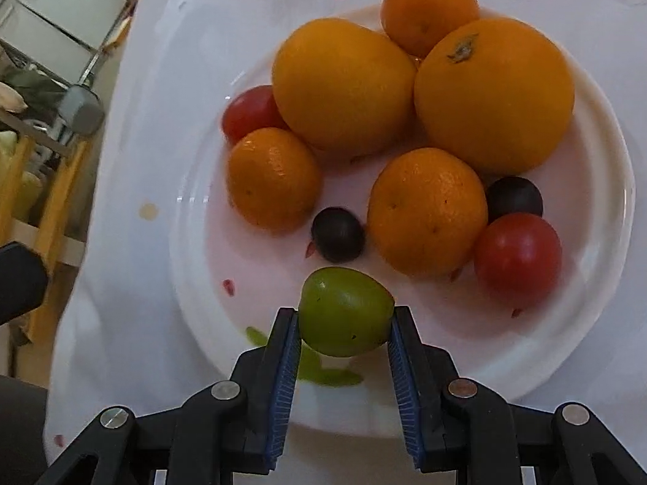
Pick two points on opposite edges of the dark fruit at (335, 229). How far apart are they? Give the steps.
True size ≈ 2.4 cm
Edge pixels: (325, 208), (350, 260)
Apparent size = √((350 - 325)² + (260 - 208)²) = 58 px
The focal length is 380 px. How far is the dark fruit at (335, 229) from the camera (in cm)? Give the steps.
Depth = focal length × true size / apparent size = 380 × 2.4 / 58 = 15.7 cm
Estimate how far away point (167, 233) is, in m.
0.189
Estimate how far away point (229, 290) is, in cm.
15.9
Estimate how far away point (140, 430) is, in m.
0.067
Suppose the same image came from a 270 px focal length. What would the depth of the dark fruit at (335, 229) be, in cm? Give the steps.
Depth = focal length × true size / apparent size = 270 × 2.4 / 58 = 11.2 cm
